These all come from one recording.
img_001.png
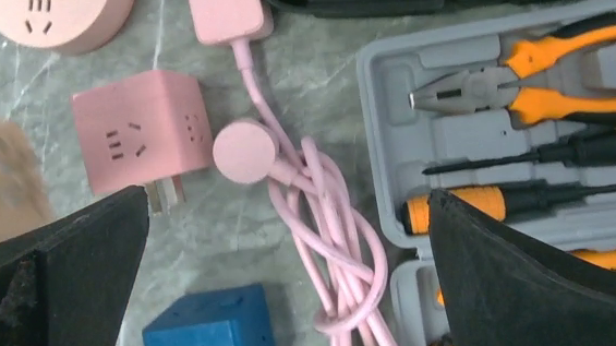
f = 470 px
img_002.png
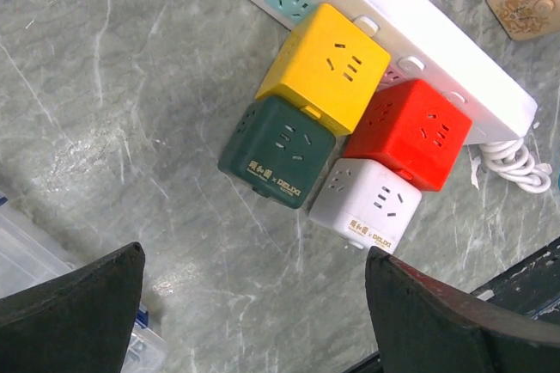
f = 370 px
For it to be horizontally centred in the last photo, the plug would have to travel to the left.
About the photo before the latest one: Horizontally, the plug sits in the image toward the left.
